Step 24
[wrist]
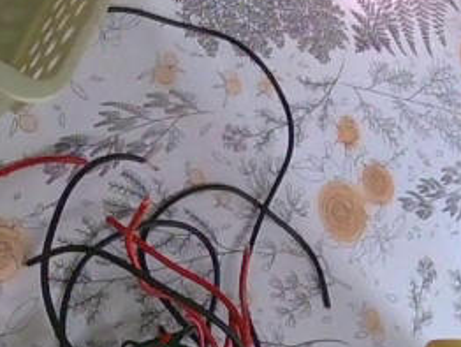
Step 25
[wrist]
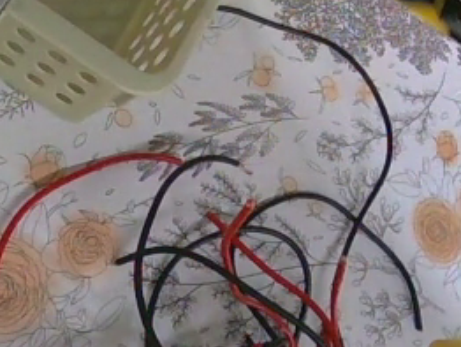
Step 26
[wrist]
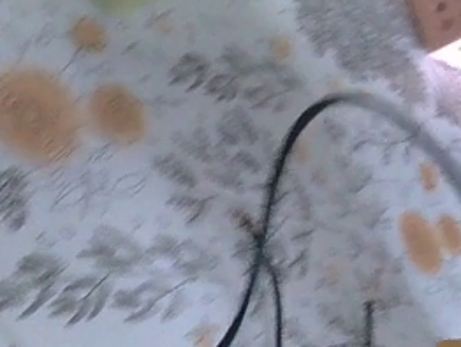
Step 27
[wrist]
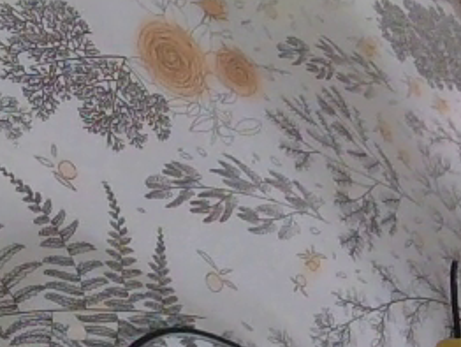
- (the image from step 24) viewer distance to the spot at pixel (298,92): 443mm.
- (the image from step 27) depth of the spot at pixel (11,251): 214mm.
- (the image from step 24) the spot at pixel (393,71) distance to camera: 506mm.
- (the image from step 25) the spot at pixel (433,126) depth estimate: 445mm.
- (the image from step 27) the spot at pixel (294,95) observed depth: 368mm.
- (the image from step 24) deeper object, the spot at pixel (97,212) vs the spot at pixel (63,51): The spot at pixel (97,212).
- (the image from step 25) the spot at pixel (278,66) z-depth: 388mm.
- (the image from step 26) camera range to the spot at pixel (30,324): 226mm.
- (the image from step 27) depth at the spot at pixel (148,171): 271mm.
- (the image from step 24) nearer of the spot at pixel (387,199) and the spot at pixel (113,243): The spot at pixel (113,243).
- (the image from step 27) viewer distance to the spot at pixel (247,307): 279mm.
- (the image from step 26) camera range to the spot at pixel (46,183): 250mm.
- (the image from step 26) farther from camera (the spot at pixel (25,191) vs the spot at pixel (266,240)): The spot at pixel (266,240).
